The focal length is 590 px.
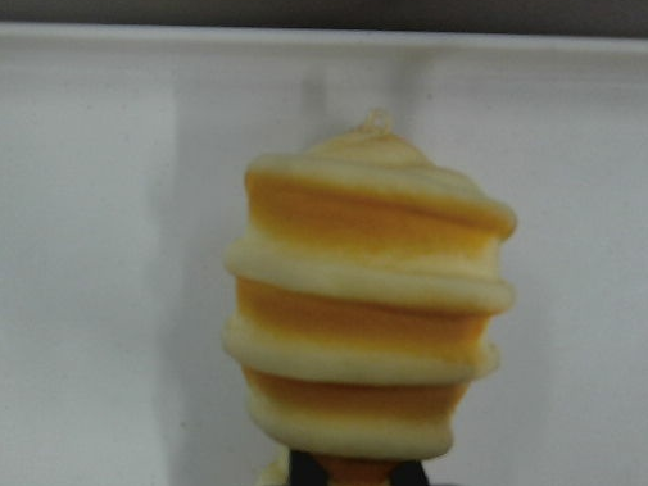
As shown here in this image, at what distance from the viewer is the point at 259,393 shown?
0.117 metres

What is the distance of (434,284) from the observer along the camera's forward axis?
0.111 m

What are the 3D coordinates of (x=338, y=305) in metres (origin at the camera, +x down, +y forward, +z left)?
(0.012, 0.110, -0.003)

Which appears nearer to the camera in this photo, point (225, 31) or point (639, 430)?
point (225, 31)

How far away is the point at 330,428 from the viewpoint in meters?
0.114

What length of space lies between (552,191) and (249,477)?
0.119m

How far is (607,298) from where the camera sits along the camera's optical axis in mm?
164

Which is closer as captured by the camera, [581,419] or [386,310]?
[386,310]

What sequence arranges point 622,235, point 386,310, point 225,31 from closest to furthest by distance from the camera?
point 386,310 < point 225,31 < point 622,235

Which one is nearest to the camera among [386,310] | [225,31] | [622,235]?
[386,310]

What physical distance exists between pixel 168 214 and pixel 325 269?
0.063 m

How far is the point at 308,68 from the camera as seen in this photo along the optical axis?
14.5 cm

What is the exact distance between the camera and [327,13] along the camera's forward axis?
0.474 ft

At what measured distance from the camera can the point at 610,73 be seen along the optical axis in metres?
0.147

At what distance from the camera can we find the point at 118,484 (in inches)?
6.95

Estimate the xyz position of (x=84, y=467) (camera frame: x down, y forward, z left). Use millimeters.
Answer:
(67, 175, 71)

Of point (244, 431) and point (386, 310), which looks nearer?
point (386, 310)

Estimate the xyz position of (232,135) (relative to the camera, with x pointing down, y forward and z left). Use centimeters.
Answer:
(-2.7, 15.0, 2.3)

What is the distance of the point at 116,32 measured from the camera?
137mm

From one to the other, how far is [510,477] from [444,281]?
0.317 feet

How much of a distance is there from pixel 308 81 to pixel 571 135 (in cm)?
6.8

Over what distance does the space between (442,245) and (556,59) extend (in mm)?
63

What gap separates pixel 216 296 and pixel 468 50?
90 millimetres
